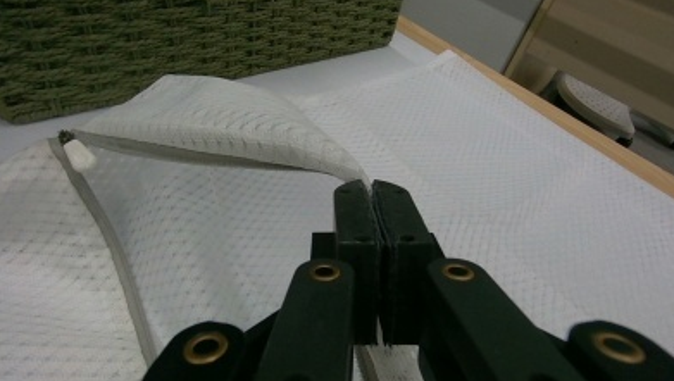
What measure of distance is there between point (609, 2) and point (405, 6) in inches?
29.58

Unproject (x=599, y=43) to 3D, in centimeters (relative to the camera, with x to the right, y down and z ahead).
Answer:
(82.7, -46.3, 117.5)

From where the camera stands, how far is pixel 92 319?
17.6 centimetres

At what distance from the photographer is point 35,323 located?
0.169 metres

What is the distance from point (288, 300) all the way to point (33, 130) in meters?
0.278

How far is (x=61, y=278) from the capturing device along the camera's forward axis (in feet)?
0.609

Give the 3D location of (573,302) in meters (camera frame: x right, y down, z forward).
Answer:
(0.146, 0.069, 0.231)

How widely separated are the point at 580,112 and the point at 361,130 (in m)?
1.725

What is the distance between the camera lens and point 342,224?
85 mm

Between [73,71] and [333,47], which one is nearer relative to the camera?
[73,71]

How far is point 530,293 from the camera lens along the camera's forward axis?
0.754 feet

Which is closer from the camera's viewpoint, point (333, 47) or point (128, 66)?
point (128, 66)

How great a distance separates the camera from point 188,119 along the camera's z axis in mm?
148

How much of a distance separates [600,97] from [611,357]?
2.047 m

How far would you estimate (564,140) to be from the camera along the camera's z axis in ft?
1.156

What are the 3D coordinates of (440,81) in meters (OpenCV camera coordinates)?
(0.111, -0.117, 0.402)

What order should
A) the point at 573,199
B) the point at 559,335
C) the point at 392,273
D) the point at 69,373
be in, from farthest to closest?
1. the point at 573,199
2. the point at 559,335
3. the point at 69,373
4. the point at 392,273

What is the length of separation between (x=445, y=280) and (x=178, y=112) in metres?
0.131

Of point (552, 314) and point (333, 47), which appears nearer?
point (552, 314)

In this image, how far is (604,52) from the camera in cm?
117.2

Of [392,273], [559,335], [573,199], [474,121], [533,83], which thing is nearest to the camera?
[392,273]

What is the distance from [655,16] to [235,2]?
1.288m

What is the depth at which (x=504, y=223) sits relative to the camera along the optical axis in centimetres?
26.8
